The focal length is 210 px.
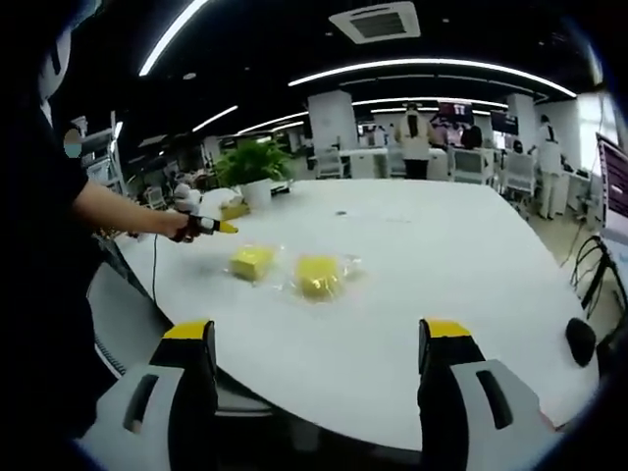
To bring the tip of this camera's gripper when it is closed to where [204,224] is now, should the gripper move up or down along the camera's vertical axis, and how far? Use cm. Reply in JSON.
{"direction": "up", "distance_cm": 7.5}

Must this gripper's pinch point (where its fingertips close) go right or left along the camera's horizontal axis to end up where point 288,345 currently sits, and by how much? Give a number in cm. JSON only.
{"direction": "left", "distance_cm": 5.0}

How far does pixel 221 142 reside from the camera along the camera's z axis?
501.9 cm

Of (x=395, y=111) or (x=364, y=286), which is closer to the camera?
(x=364, y=286)

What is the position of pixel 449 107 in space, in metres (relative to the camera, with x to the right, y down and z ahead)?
(2.048, -1.911, 2.262)

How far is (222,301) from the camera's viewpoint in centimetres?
37.2

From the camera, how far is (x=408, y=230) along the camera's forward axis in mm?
531

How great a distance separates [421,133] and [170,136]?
19.844 ft

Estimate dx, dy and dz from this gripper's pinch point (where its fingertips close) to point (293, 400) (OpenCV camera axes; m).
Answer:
(-0.037, 0.143, 0.056)

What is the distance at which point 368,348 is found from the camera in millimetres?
241

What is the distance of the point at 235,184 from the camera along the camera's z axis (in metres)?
0.904

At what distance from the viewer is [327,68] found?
3134 mm

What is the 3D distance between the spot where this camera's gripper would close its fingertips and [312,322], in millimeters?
196

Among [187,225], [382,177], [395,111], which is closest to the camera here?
[187,225]

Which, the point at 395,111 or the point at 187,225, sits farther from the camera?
the point at 395,111

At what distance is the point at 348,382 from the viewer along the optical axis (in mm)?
200

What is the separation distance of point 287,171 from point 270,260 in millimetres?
625

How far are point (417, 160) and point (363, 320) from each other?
2715 millimetres

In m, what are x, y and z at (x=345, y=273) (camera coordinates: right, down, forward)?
(0.059, 0.082, 0.408)

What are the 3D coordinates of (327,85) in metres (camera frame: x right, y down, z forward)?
(0.297, -3.920, 4.567)

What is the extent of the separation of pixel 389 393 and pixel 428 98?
23.009ft

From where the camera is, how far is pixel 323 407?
17.2cm

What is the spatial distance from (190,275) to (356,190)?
78.8cm

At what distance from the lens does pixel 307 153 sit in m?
5.586

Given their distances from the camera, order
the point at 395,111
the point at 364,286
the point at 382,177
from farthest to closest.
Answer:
the point at 395,111, the point at 382,177, the point at 364,286

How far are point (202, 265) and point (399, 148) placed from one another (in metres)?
2.787

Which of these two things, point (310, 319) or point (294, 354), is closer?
point (294, 354)
